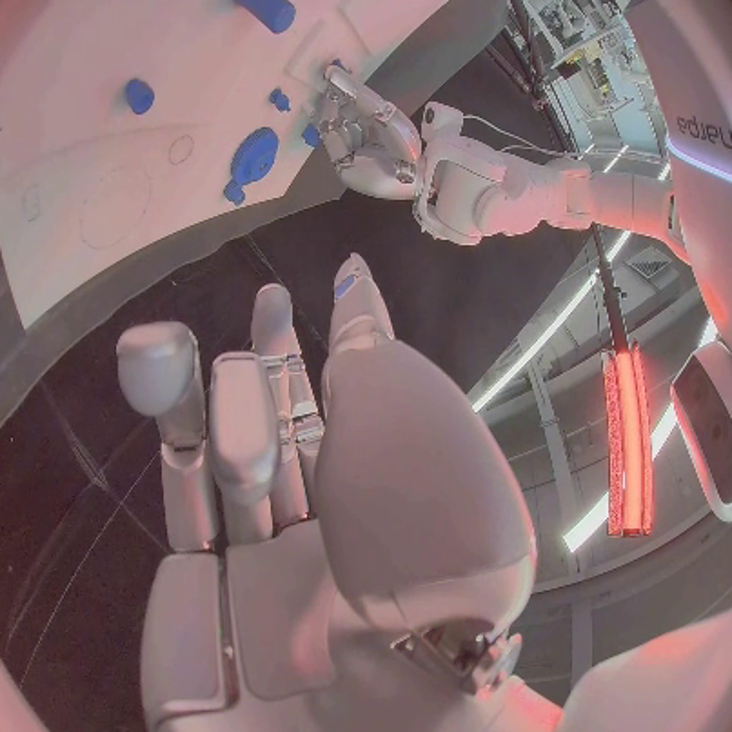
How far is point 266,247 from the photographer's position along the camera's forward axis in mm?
1005

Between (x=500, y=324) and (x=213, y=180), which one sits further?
(x=500, y=324)

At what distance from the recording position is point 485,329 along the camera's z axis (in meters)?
1.275

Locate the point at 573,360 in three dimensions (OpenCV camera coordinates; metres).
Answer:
(2.774, -0.068, 2.603)

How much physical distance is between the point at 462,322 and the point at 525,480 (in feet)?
6.521

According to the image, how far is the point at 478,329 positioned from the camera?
4.170ft

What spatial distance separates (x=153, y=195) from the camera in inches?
5.40

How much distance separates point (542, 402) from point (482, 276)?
5.637 ft

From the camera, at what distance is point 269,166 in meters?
0.240

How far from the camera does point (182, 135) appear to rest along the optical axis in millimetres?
121

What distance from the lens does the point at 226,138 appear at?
0.167 m

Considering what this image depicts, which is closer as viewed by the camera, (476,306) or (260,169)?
(260,169)

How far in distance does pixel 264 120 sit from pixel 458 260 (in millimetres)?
1128

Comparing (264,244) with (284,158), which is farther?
(264,244)

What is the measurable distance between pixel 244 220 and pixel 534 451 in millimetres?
2951

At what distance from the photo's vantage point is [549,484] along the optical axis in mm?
2066

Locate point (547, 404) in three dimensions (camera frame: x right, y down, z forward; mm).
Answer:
(1879, 307, 2120)
